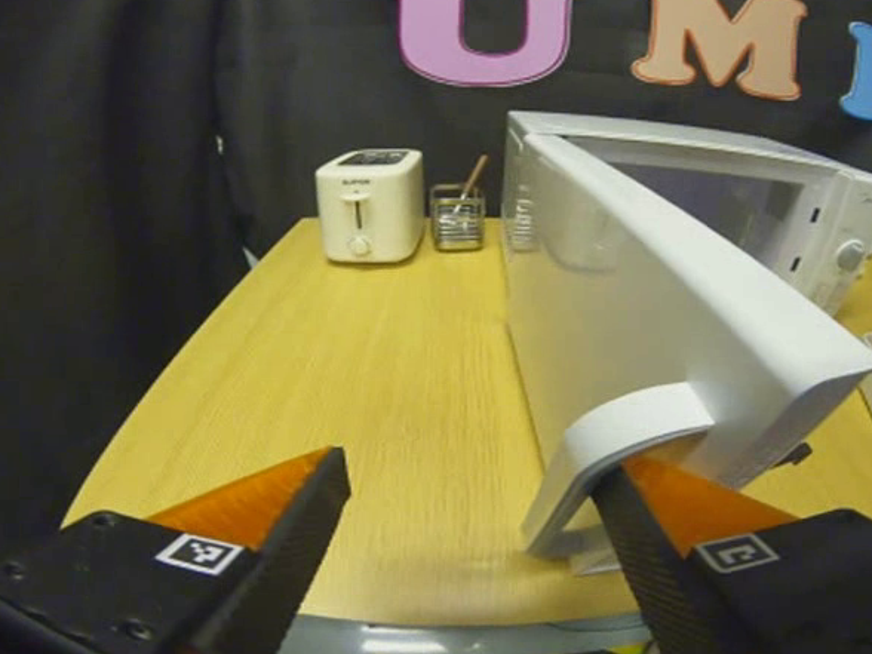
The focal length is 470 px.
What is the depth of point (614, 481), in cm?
12.1
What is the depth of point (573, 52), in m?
0.677
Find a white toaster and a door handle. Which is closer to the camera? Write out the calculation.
White toaster: at (368, 203), depth ≈ 56.5 cm
Door handle: at (611, 453), depth ≈ 11.8 cm
Depths: 11.8 < 56.5
Closer: door handle
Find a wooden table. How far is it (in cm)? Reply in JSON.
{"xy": [352, 393], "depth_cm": 37.4}
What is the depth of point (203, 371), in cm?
37.7
